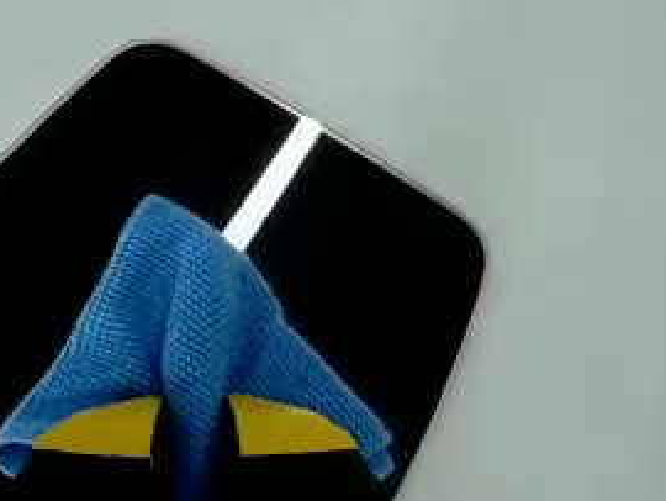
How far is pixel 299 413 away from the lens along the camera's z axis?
0.11 m

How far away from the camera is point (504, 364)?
188mm

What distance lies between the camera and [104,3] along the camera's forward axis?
0.19m

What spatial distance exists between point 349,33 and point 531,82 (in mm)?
110

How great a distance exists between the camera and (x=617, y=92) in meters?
0.30

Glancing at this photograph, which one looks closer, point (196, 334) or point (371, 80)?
point (196, 334)

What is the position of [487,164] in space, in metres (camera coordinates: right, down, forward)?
(0.070, -0.035, 0.223)

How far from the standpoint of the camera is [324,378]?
0.13 meters

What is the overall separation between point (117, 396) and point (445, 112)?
0.18 m

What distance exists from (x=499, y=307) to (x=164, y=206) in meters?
0.13

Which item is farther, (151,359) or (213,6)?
(213,6)

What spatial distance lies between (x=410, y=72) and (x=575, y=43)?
161 mm

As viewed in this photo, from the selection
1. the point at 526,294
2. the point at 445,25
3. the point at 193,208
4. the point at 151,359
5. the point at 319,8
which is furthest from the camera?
the point at 445,25

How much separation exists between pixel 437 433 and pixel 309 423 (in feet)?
0.27

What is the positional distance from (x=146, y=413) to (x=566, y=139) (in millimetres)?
241

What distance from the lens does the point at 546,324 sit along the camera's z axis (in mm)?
202

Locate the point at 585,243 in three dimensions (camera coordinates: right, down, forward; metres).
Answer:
(0.122, 0.001, 0.228)

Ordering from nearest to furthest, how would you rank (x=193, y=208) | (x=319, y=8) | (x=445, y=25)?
(x=193, y=208)
(x=319, y=8)
(x=445, y=25)

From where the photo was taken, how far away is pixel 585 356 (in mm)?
204

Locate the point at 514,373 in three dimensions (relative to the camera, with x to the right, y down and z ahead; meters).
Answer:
(0.071, 0.047, 0.188)

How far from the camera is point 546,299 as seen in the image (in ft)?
0.68

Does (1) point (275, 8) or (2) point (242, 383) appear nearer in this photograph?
(2) point (242, 383)

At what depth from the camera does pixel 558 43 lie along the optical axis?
0.30 metres
